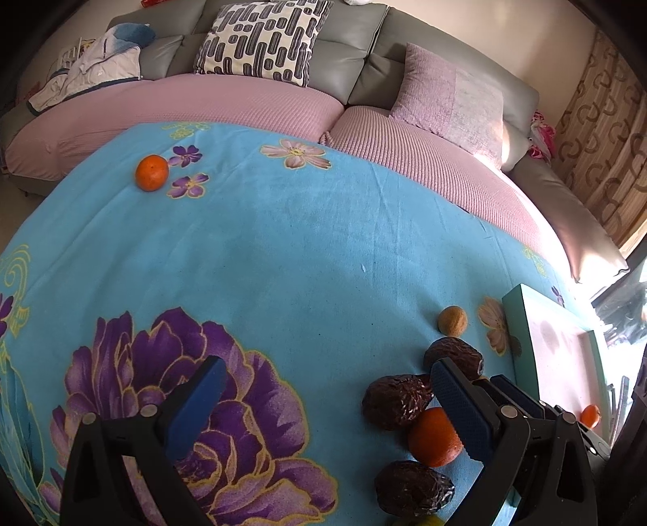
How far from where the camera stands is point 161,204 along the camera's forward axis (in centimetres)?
17.6

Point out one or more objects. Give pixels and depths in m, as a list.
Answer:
- blue flowered cloth [283,251]: 0.186 m

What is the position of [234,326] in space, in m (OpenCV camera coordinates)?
(-0.057, 0.025, 0.142)

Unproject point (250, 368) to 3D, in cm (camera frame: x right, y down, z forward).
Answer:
(-4.4, 4.7, 13.1)

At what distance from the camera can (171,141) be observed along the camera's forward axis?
0.228 meters

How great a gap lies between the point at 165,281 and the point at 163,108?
45.7cm

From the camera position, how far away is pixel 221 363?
0.338 feet

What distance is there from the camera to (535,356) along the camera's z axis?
0.521ft

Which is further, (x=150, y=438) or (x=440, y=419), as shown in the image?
(x=440, y=419)

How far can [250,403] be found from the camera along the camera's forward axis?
0.119 meters

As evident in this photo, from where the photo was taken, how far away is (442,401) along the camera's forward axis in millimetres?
97

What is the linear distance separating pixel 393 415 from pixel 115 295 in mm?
188

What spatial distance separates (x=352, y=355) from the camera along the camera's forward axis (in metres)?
0.154

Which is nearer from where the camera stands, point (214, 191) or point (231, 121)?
point (214, 191)

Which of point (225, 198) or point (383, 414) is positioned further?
point (225, 198)

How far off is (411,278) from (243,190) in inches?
6.87

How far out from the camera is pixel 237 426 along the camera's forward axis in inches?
4.31

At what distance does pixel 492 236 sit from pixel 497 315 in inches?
6.31
